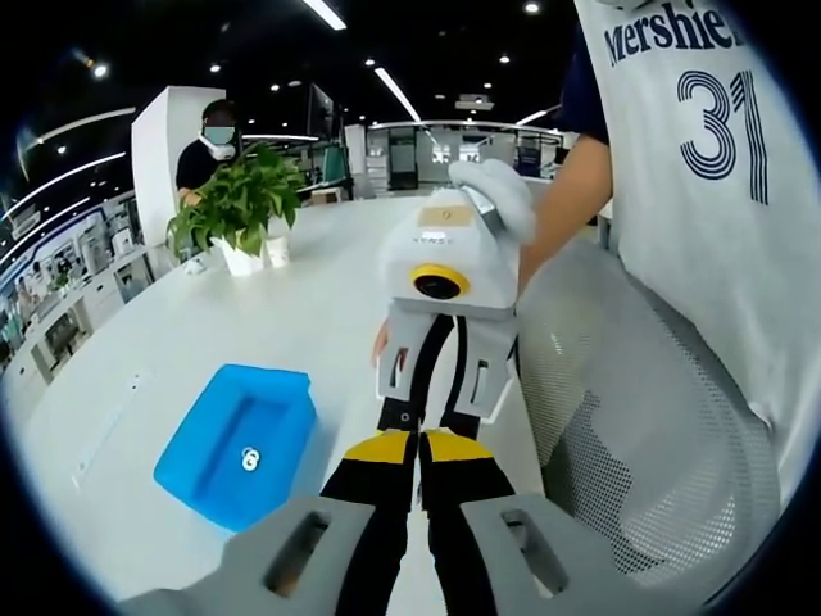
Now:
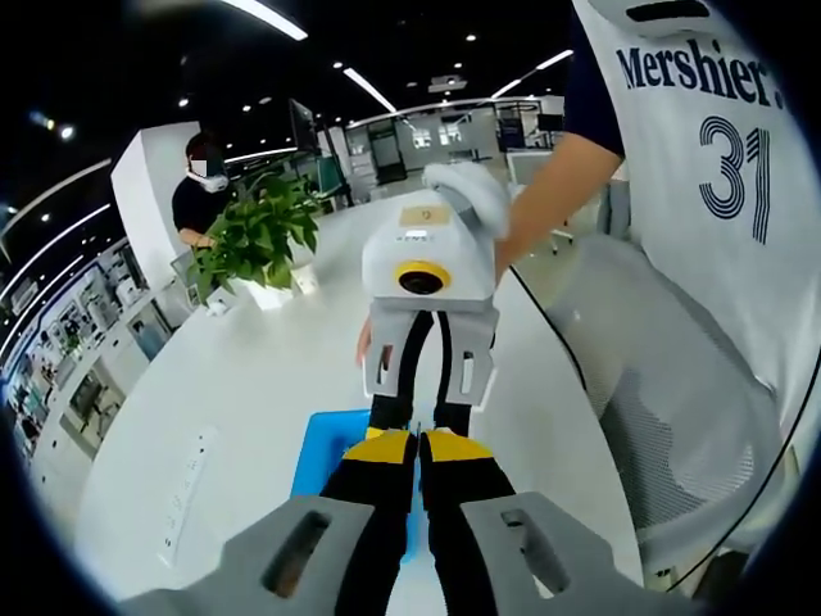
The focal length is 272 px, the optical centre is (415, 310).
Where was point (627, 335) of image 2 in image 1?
[590, 351]
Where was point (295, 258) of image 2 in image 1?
[271, 229]
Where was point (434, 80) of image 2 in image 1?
[462, 96]
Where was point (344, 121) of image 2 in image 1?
[368, 120]
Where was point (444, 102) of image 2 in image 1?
[469, 120]
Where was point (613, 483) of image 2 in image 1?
hidden
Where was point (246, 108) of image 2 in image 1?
[275, 87]
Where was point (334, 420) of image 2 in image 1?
[248, 375]
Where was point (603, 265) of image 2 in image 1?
[574, 270]
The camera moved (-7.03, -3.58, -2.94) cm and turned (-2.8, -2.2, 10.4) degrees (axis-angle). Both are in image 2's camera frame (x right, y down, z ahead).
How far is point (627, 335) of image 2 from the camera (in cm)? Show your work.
Match in image 1: (590, 351)
Lens distortion: too large to triangulate
Depth by eye ≈ 26.6 cm
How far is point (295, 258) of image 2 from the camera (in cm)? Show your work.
Match in image 1: (271, 229)
Lens distortion: too large to triangulate
Depth by eye ≈ 63.7 cm
